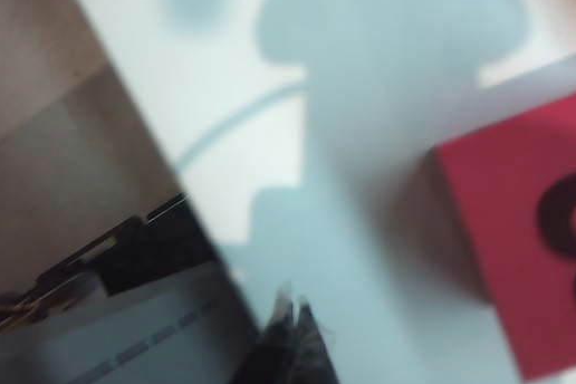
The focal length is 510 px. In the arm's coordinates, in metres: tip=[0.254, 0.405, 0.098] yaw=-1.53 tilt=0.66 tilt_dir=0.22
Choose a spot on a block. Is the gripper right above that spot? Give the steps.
Block: pixel (573, 190)
Going straight down, the gripper lands at: (344, 258)
Gap right in the image ≈ 0.052 m
Gap up in the image ≈ 0.024 m
Image right, in the arm's axes = (cos(yaw), sin(yaw)) = (cos(-1.53), sin(-1.53)) = (0.041, -0.999)
Image up, in the arm's axes = (-sin(yaw), cos(yaw)) = (0.999, 0.041)
Move = gap right · image right + gap up · image up = 0.052 · (0.041, -0.999) + 0.024 · (0.999, 0.041) = (0.026, -0.051) m
Target = tip + move = (0.254, 0.405) + (0.026, -0.051) = (0.280, 0.354) m
Length of the move = √(0.026² + (-0.051)²) = 0.057 m
Lined up (within 0.02 m)? 0.057 ≥ 0.02, so no
